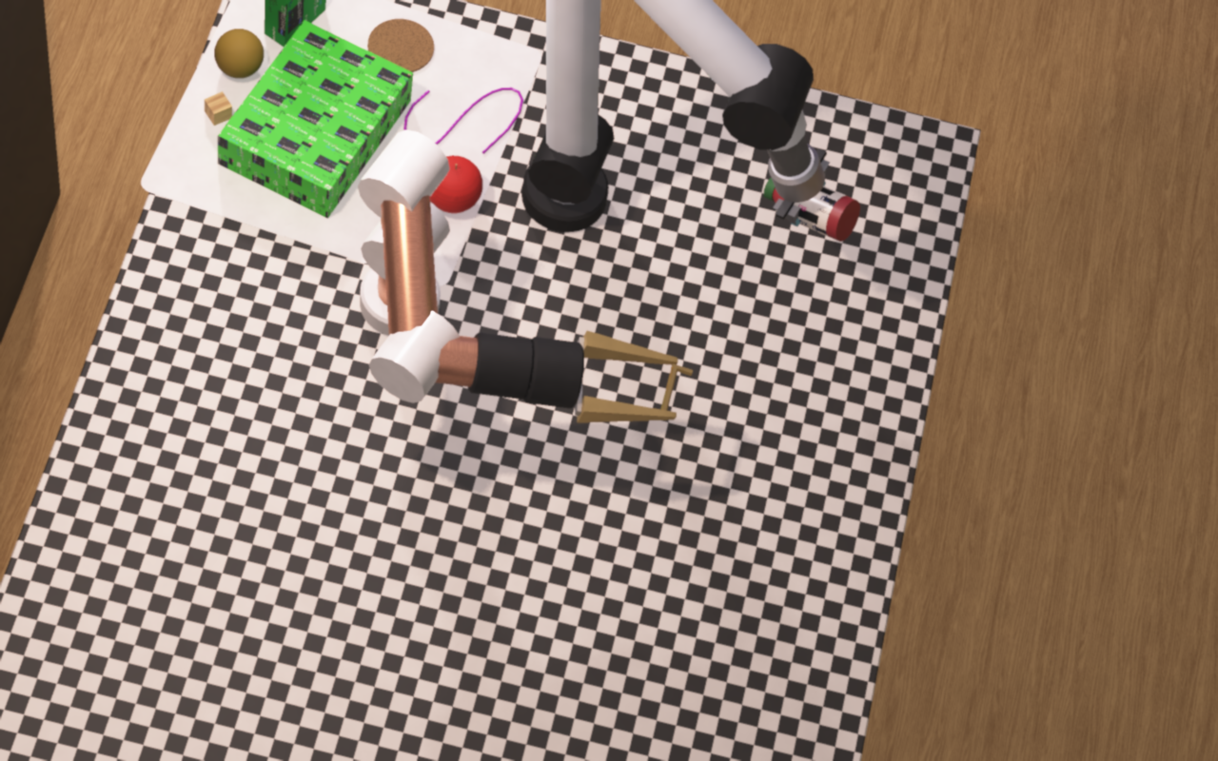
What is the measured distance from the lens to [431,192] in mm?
3456

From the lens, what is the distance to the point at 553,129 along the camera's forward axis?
3647 millimetres

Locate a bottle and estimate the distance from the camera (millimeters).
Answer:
[824,211], 3604 millimeters

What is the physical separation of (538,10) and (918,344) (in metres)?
1.408

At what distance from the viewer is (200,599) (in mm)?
3453

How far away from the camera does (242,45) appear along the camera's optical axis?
380.2 centimetres

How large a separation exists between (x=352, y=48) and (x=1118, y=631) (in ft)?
5.022

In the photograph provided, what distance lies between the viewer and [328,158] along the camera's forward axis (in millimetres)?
3725

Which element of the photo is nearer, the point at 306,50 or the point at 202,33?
the point at 306,50

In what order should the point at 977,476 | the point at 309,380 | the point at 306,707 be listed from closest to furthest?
the point at 306,707 → the point at 309,380 → the point at 977,476

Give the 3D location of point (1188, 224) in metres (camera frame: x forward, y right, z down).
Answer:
(4.851, 0.981, -0.265)

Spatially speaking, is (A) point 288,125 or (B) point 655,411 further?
(A) point 288,125

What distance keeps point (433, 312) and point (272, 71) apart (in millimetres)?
543

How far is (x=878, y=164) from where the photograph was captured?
390.3 centimetres

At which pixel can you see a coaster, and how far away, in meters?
[402, 43], 3.910 meters

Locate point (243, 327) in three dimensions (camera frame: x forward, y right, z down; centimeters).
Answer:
(365.5, -46.6, -6.7)

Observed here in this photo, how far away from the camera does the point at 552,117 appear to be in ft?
11.903

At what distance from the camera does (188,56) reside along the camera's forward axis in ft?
15.720

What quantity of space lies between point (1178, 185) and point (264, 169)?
1833 mm
